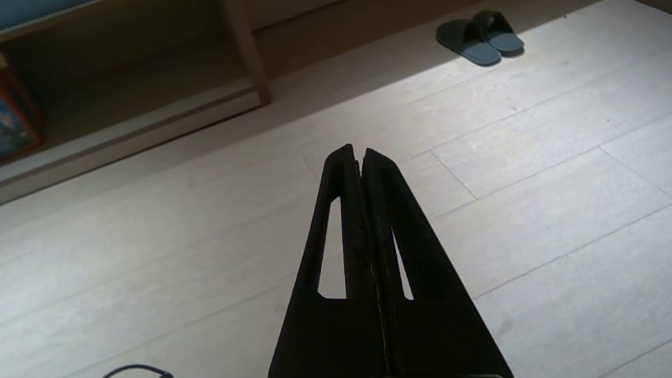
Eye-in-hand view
- What distance separates the spot at pixel (180, 5) from the camera in feet?
- 5.0 ft
- How far from the spot at pixel (525, 278) is the spot at pixel (180, 5) in feet?
- 4.6 ft
- So how far away from us is the spot at pixel (91, 112) in this picture in feet?
- 4.5 ft
